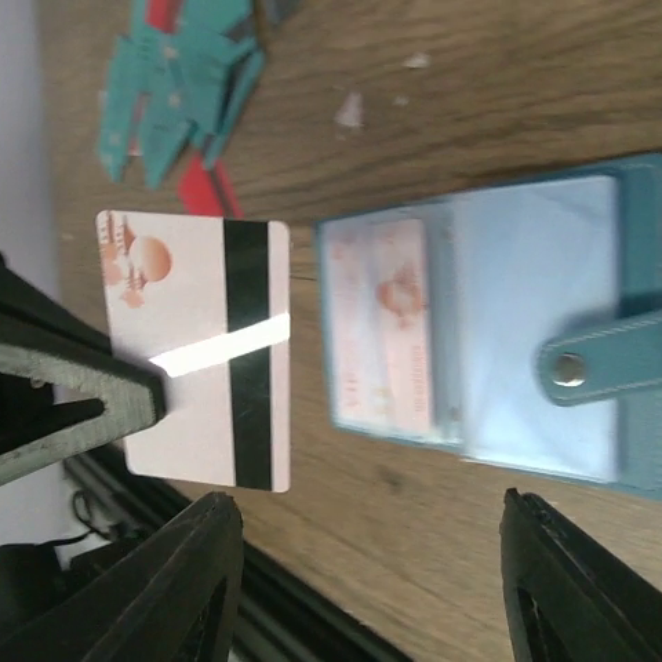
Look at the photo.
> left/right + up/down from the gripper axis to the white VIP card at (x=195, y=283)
left: 0.049 meters, up: 0.021 meters
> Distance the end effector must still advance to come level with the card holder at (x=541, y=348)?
0.082 meters
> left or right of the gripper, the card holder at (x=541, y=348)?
right
